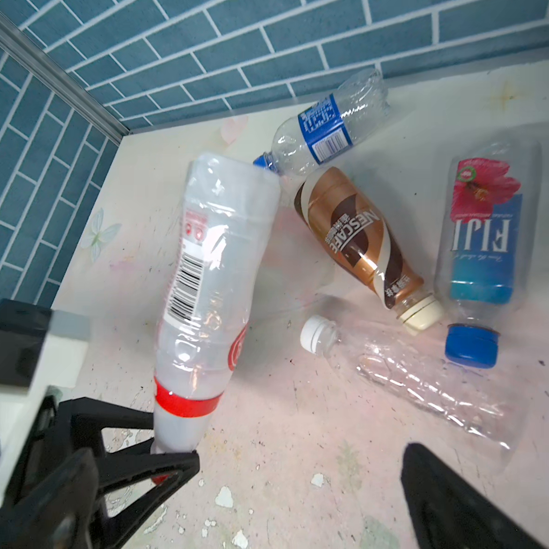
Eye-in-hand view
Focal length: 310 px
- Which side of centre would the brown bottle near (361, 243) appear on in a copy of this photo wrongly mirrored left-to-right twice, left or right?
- Right.
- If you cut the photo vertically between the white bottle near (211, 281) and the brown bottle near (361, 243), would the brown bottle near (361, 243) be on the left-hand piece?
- No.
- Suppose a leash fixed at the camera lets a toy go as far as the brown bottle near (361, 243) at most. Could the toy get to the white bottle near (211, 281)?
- Yes.
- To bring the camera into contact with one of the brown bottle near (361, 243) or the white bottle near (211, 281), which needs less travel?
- The white bottle.
